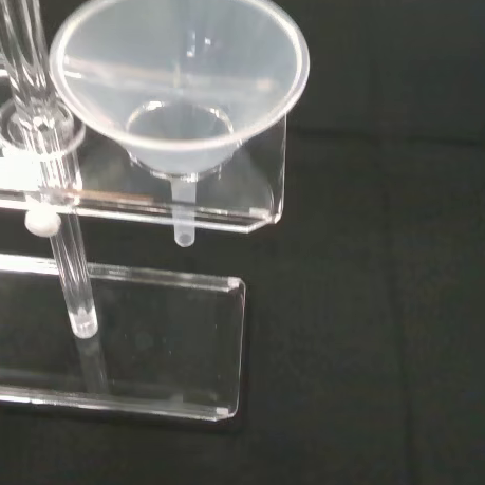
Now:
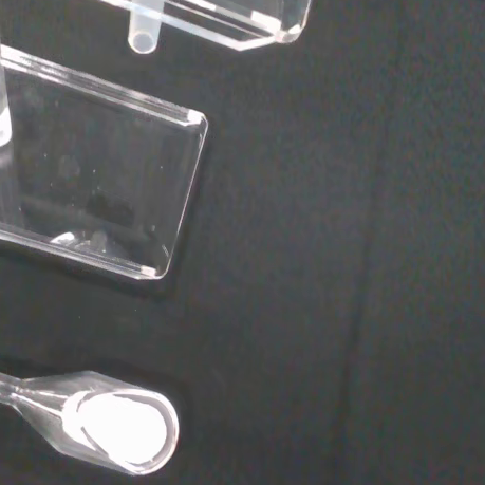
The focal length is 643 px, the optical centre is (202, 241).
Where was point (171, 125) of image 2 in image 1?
[217, 292]
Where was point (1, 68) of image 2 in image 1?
[88, 277]
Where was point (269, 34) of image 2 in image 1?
[263, 219]
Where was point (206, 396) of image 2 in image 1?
out of view
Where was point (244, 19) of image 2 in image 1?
[246, 214]
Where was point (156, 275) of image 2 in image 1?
[229, 413]
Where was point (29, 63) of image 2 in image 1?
[100, 271]
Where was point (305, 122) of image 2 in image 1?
[323, 267]
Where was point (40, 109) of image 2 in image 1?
[115, 302]
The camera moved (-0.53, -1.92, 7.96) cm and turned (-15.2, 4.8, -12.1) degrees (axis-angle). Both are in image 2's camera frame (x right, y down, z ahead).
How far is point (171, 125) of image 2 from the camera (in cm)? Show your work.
Match in image 1: (217, 292)
Lens distortion: small
With the camera's turn undone = (217, 292) rotated by (15.2, -4.8, 12.1) degrees = (170, 117)
Shift in y = 117 - 125 = -8 px, too small to triangulate
Depth by eye ≈ 34.5 cm
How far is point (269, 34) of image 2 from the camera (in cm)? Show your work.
Match in image 1: (263, 219)
Lens distortion: small
With the camera's turn undone = (263, 219) rotated by (15.2, -4.8, 12.1) degrees = (232, 53)
Shift in x = 232 - 269 = -37 px
Pixels from centre = 232 - 202 = 30 px
Depth = (focal length · move right - pixels from centre · move ahead) / shift = (643 · (-0.53) - 30 · 7.96) / (-37) = (-340.79 - 238.8) / (-37) = -579.59 / (-37) = 15.7 cm
